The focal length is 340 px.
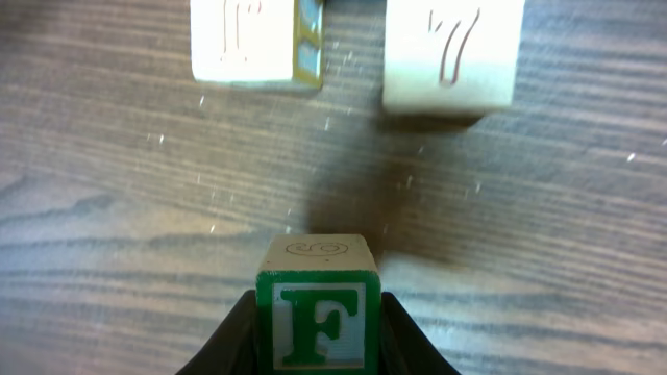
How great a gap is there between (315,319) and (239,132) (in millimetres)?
77

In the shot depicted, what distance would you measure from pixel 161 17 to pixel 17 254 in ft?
0.462

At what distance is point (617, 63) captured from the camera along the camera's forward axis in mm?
97

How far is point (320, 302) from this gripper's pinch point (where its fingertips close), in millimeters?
17

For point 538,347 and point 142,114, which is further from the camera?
point 142,114

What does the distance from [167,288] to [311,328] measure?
9.7 cm

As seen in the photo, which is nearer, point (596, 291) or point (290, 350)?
point (290, 350)

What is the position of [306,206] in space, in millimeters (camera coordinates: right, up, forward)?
(-9, -8, 127)

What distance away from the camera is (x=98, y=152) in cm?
14.6

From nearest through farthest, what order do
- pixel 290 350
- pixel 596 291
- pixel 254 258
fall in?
pixel 290 350 → pixel 596 291 → pixel 254 258

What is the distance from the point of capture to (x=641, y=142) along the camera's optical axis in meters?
0.098

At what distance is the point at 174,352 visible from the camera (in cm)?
15.3

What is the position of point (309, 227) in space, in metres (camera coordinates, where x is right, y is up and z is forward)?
(-0.008, -0.016, 0.128)

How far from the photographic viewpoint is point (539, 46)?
3.96 inches

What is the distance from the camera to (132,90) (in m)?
0.137

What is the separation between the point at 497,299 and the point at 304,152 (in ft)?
0.277

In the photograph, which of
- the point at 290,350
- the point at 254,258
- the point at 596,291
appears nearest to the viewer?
the point at 290,350

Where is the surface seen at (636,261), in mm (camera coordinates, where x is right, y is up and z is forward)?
(94, -23, 103)

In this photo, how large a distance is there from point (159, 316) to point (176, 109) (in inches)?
3.63

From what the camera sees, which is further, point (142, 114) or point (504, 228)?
point (142, 114)

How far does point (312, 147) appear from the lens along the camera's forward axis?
0.122m

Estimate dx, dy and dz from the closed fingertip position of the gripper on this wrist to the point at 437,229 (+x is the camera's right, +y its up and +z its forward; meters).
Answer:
(0.037, 0.020, 0.022)

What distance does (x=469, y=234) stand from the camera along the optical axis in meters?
0.114

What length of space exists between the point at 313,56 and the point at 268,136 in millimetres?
35

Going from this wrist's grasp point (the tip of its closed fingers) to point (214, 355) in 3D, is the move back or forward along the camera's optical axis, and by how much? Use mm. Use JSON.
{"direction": "back", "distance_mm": 33}

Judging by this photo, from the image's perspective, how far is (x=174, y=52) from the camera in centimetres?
13.0

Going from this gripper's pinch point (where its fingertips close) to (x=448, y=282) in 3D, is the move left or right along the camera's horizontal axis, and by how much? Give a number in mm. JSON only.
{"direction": "right", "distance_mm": 42}
